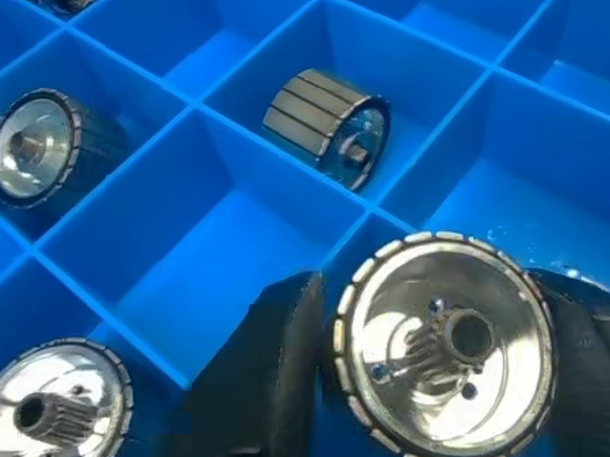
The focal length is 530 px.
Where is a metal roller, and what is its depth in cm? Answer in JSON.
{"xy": [442, 346], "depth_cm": 8.8}
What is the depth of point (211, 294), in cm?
14.4
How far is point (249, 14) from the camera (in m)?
0.180
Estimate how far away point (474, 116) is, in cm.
13.9
